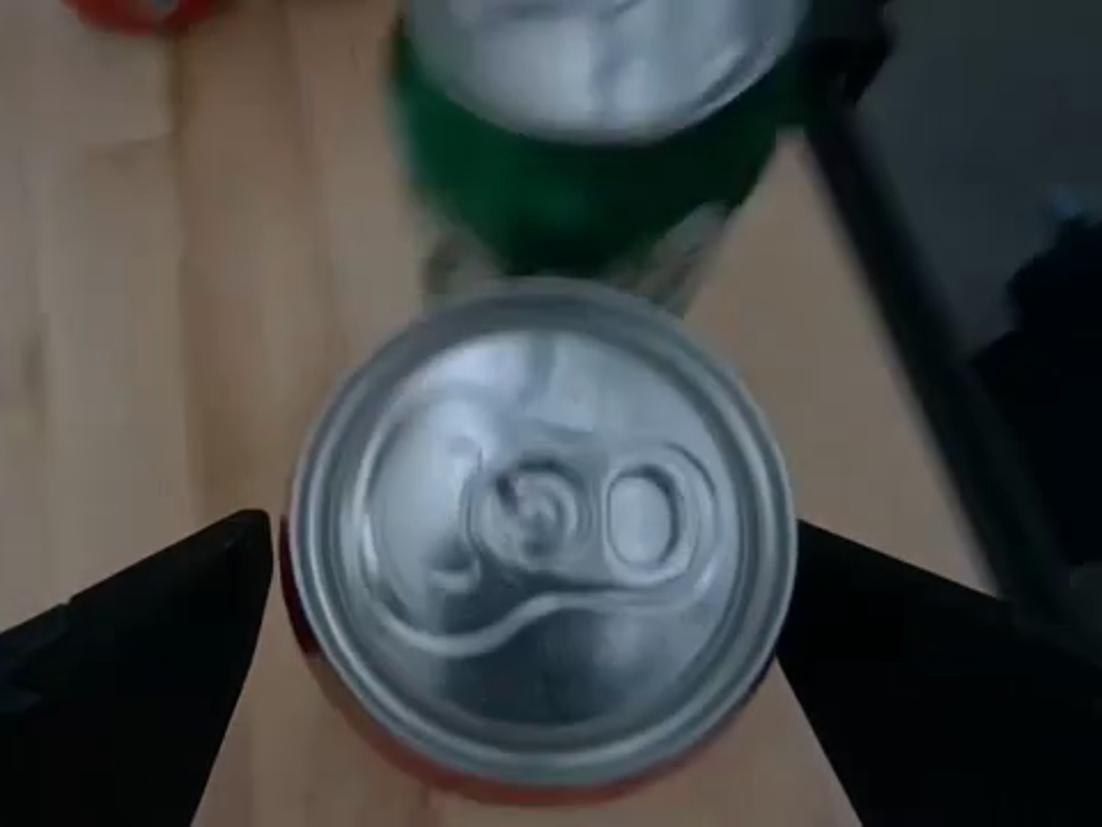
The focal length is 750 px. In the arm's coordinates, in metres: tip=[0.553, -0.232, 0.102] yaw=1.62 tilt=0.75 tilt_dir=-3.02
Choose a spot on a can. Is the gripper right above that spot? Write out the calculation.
Can: pixel (540, 559)
Going straight down, the gripper lands at: (519, 550)
Gap right in the image ≈ 0.002 m
Gap up in the image ≈ -0.007 m
Image right, in the arm's axes = (cos(yaw), sin(yaw)) = (cos(1.62), sin(1.62)) = (-0.049, 0.999)
Image up, in the arm's axes = (-sin(yaw), cos(yaw)) = (-0.999, -0.049)
Move = gap right × image right + gap up × image up = 0.002 × (-0.049, 0.999) + (-0.007) × (-0.999, -0.049) = (0.007, 0.002) m
Target = tip + move = (0.553, -0.232) + (0.007, 0.002) = (0.560, -0.230) m
Distance to move = √(0.007² + 0.002²) = 0.007 m
Lined up (within 0.02 m)? 0.007 < 0.02, so yes
